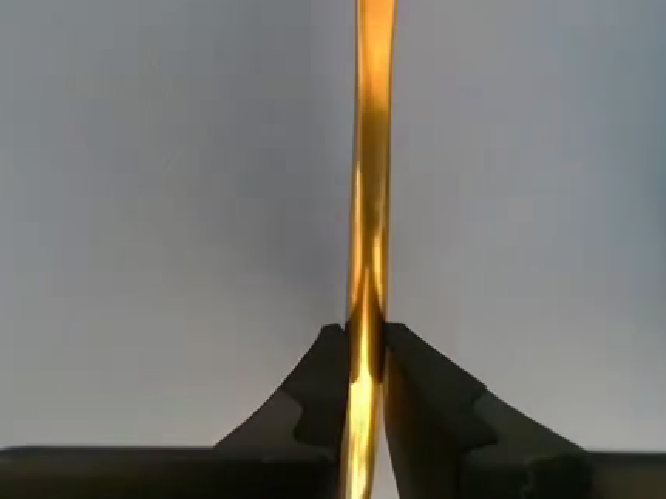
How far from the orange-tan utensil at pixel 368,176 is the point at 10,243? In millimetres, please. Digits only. 87
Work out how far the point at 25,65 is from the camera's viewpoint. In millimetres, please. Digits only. 101
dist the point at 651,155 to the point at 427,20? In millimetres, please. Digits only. 71
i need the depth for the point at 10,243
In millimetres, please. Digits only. 116
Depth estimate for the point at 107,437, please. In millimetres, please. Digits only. 144
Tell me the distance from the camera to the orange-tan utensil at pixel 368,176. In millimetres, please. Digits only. 117
